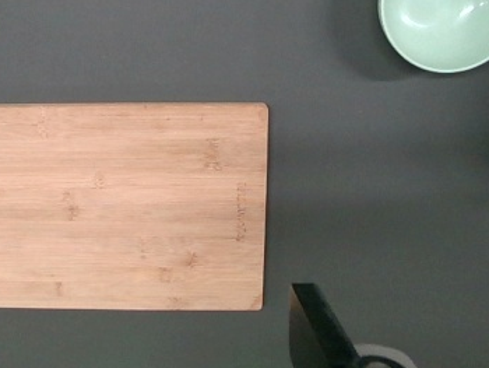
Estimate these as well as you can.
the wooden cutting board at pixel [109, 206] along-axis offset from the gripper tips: 17.0 in.
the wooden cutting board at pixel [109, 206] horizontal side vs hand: Left.
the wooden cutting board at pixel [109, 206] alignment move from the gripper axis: 2.2 in to the left, 3.0 in down.
